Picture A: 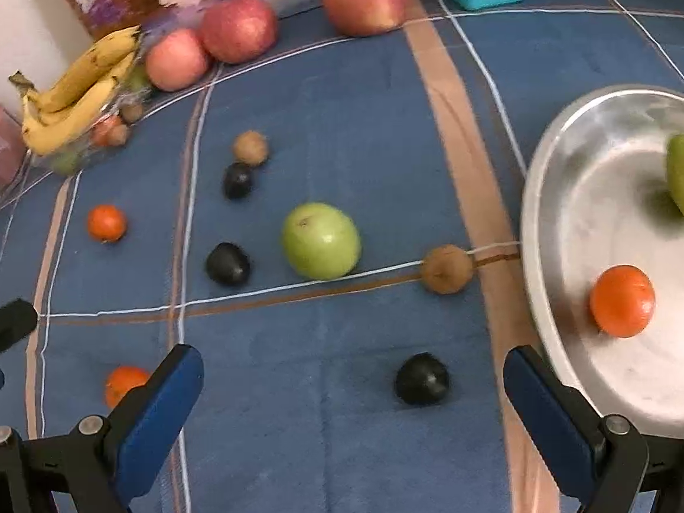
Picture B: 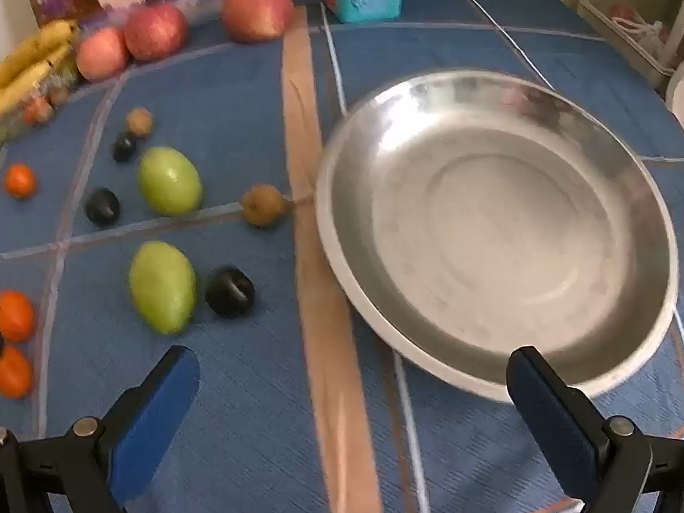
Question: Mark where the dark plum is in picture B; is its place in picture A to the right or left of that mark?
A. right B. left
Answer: A.

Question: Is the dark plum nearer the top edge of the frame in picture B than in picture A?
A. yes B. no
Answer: A.

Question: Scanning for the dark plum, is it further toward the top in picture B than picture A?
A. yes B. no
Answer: A.

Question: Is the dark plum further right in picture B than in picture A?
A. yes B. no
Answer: B.

